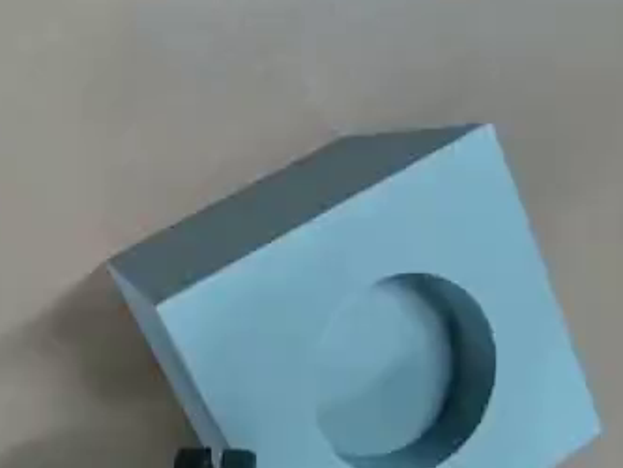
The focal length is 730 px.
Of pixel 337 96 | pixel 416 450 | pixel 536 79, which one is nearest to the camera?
pixel 416 450

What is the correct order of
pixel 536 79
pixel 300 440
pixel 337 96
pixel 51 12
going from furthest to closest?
pixel 536 79
pixel 337 96
pixel 51 12
pixel 300 440

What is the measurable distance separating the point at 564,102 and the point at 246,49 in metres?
0.121

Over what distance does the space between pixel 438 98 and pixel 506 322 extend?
0.101 meters

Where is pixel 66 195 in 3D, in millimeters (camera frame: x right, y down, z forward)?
(-73, -11, 211)

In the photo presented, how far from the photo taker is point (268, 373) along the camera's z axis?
15.8 cm

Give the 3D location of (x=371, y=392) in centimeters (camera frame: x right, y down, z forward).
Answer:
(1.5, 3.9, 18.1)

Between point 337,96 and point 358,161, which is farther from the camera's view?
point 337,96

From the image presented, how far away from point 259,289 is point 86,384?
9.3 centimetres

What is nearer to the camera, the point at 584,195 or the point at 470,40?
the point at 470,40

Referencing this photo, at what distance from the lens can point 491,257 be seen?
0.576 ft

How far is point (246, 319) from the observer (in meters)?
0.155

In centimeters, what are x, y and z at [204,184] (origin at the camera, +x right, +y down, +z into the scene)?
(-3.4, -1.5, 22.6)

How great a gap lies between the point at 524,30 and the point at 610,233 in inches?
3.34

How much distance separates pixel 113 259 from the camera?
0.216 metres

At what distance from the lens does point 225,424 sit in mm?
155

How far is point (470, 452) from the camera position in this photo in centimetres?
17.9

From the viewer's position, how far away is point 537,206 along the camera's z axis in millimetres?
273

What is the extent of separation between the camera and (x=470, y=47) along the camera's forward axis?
0.838 ft

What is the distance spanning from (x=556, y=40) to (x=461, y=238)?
5.11 inches

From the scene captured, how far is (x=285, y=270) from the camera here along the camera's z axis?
157 mm

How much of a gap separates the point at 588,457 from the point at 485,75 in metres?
0.157

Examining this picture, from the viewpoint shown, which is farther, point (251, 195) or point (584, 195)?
point (584, 195)
